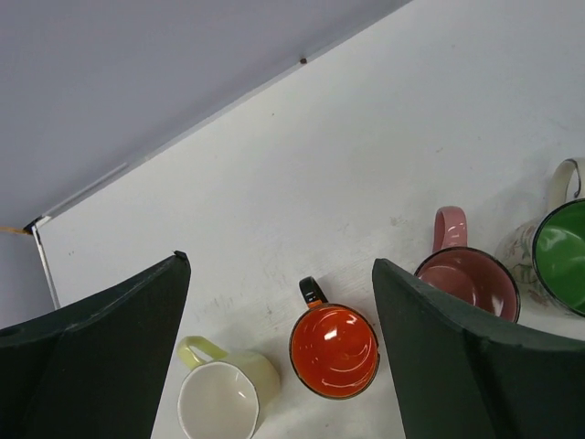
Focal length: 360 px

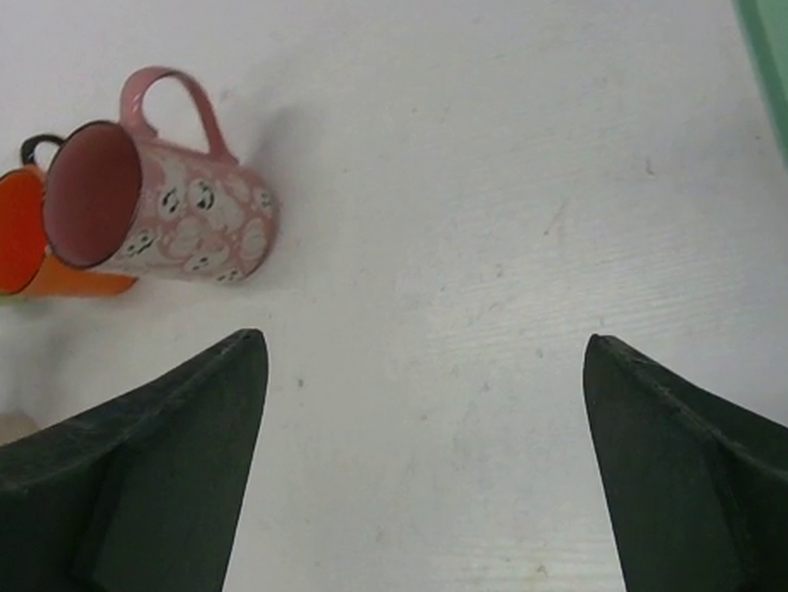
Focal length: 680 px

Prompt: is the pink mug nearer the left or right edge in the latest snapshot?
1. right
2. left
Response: 2

